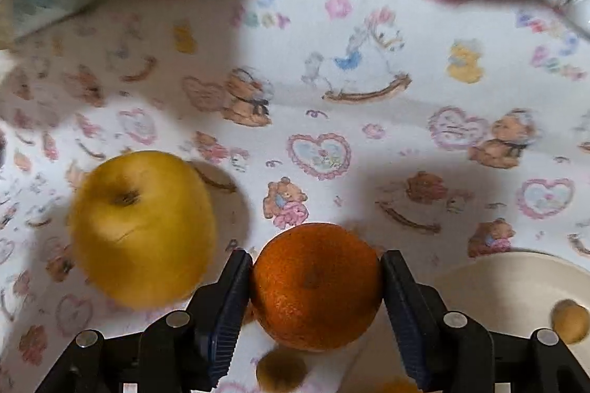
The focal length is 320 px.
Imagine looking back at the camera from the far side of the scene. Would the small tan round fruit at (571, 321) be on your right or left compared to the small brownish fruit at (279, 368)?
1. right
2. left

2

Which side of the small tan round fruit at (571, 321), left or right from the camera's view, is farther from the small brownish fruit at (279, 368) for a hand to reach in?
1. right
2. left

1

